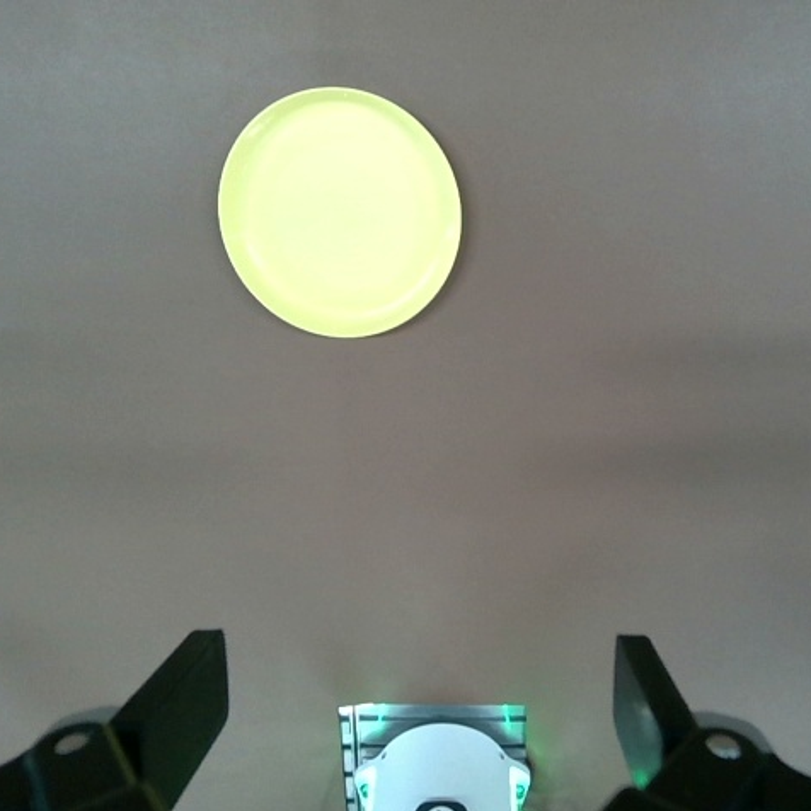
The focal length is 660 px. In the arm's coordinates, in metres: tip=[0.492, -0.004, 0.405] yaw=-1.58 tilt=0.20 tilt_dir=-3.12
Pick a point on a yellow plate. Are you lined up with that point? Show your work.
Yellow plate: pixel (339, 213)
Where the gripper would land: (449, 334)
Gap right in the picture ≈ -0.083 m
Gap up in the picture ≈ 0.096 m
Picture right, in the arm's axes = (cos(yaw), sin(yaw)) = (cos(-1.58), sin(-1.58)) = (-0.009, -1.000)
Picture up, in the arm's axes = (-sin(yaw), cos(yaw)) = (1.000, -0.009)
Move = gap right · picture right + gap up · picture up = -0.083 · (-0.009, -1.000) + 0.096 · (1.000, -0.009) = (0.097, 0.082) m
New position = tip + move = (0.492, -0.004) + (0.097, 0.082) = (0.589, 0.078) m
Distance to move = √(0.097² + 0.082²) = 0.127 m
Lined up (within 0.02 m)? 0.127 ≥ 0.02, so no
